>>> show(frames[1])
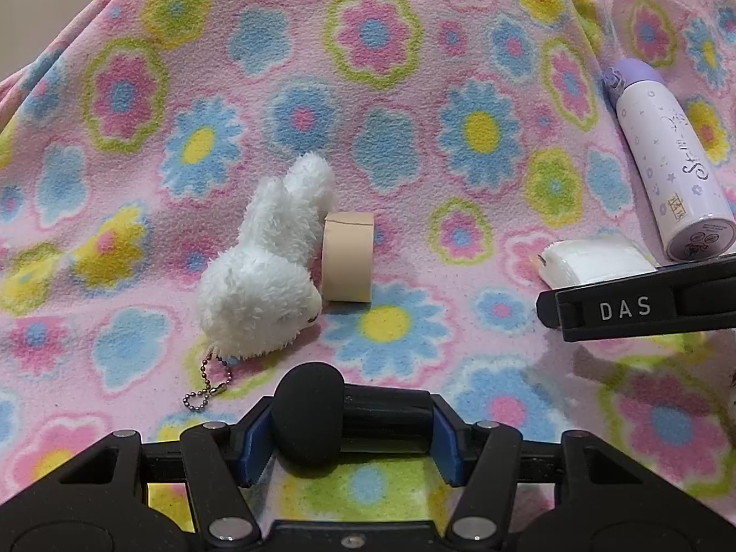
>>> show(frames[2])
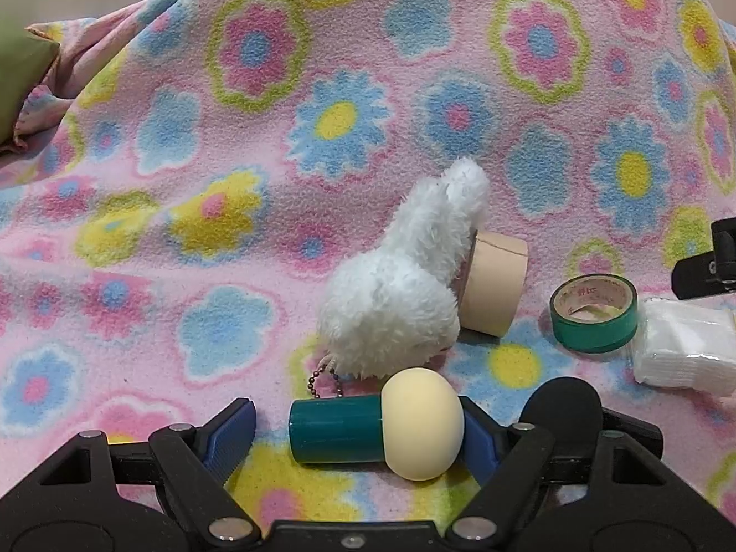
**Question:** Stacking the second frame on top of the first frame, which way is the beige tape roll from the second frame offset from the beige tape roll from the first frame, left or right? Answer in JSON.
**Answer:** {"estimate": "right"}

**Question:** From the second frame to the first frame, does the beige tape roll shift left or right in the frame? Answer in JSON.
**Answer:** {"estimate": "left"}

